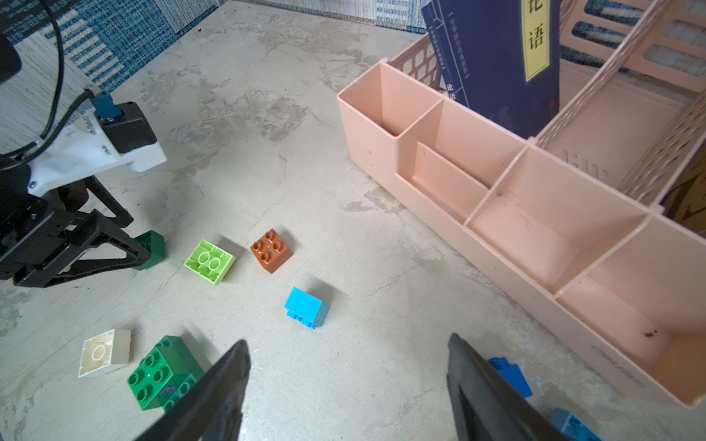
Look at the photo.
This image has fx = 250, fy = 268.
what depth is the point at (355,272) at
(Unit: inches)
About 10.4 in from the camera.
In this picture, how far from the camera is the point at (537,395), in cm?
Looks like 19.7 cm.
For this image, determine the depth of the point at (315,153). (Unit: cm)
I'd estimate 34.7 cm.
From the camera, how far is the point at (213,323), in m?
The camera is 0.259 m from the point at (213,323).
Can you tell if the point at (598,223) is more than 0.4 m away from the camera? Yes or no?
no
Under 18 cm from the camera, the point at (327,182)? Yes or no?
no
